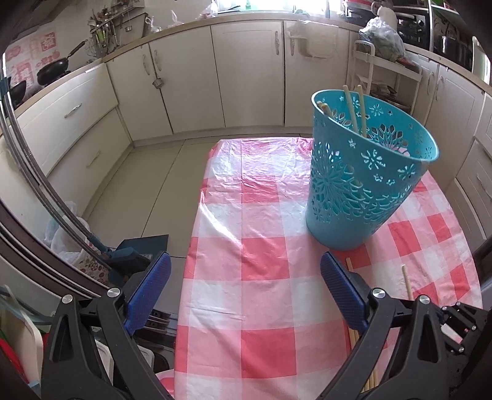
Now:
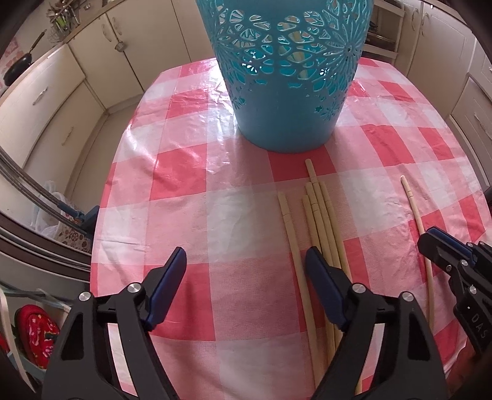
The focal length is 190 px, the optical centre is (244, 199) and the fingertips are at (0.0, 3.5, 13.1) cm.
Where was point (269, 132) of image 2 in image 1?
[336, 239]
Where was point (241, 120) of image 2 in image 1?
[316, 226]
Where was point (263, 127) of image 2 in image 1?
[333, 236]
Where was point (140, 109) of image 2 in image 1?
[210, 182]
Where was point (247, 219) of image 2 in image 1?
[318, 298]
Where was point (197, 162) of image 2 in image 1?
[279, 253]
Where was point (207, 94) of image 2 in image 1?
[275, 184]
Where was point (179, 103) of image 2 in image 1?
[251, 188]
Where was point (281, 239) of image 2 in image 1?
[338, 310]
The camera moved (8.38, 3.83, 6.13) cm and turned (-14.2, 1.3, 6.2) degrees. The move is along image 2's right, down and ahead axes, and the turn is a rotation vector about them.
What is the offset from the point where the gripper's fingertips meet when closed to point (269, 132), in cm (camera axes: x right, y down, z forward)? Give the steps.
In image 1: (336, 239)
Lens distortion: too large to triangulate
Estimated depth ≈ 14.3 cm
Right of the camera ≈ 2.0 cm
Down from the camera ≈ -5.3 cm
From the fingertips = (right, down, depth) - fingertips = (2.0, -5.3, 14.3) - (0.0, 3.5, 13.1) = (2.0, -8.8, 1.2) cm
Between the fingers? no
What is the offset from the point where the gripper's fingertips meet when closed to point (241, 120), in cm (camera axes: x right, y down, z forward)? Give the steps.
In image 1: (316, 226)
Lens distortion: too large to triangulate
Estimated depth ≈ 15.4 cm
Right of the camera ≈ -0.3 cm
Down from the camera ≈ -6.9 cm
From the fingertips = (right, down, depth) - fingertips = (-0.3, -6.9, 15.4) - (0.0, 3.5, 13.1) = (-0.3, -10.4, 2.3) cm
Between the fingers? no
